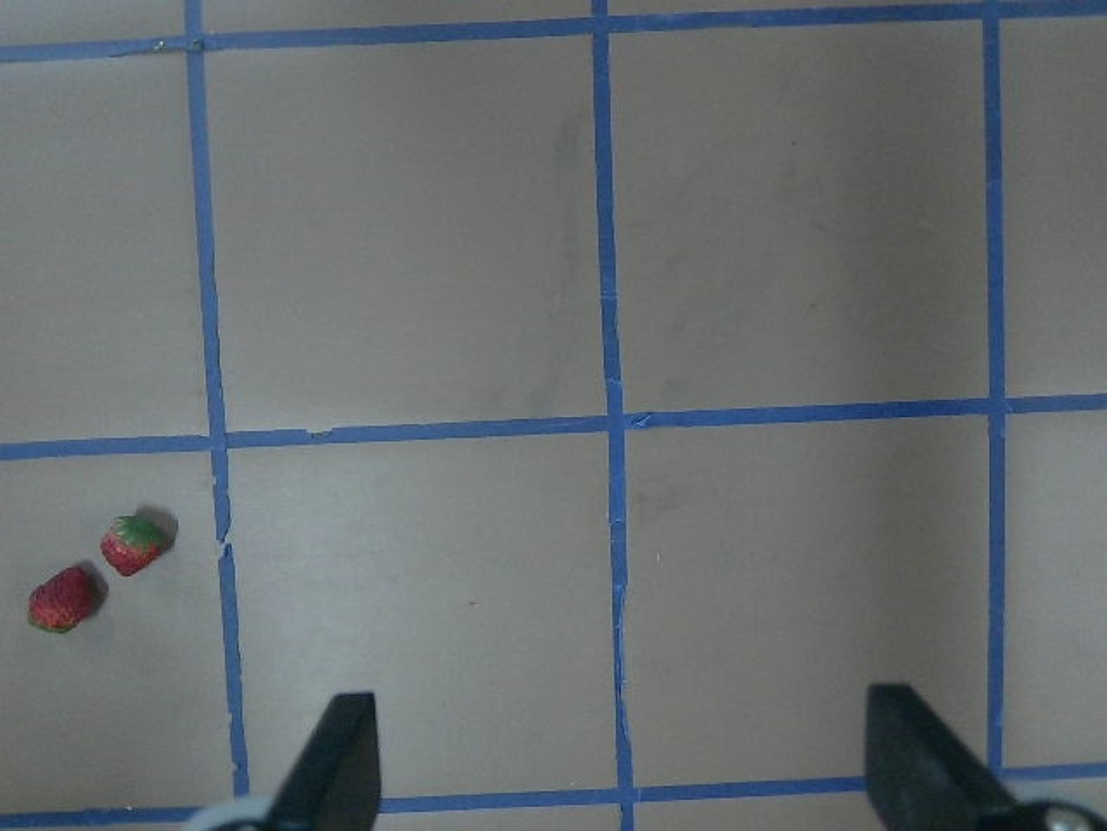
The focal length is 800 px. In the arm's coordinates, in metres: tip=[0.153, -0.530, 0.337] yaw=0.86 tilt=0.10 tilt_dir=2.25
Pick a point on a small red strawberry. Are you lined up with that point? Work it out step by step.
Small red strawberry: at (66, 598)
Going straight down, the gripper lands at: (572, 509)
Offset right in the image ≈ -0.300 m
Offset up in the image ≈ -0.042 m
Image right, in the arm's axes = (cos(yaw), sin(yaw)) = (cos(0.86), sin(0.86)) = (0.652, 0.758)
Image up, in the arm's axes = (-sin(yaw), cos(yaw)) = (-0.758, 0.652)
Move = offset right × image right + offset up × image up = -0.300 × (0.652, 0.758) + (-0.042) × (-0.758, 0.652) = (-0.164, -0.255) m
Goal = tip + move = (0.153, -0.530) + (-0.164, -0.255) = (-0.011, -0.785) m
Length of the move = √((-0.164)² + (-0.255)²) = 0.303 m
Lined up (within 0.02 m)? 0.303 ≥ 0.02, so no
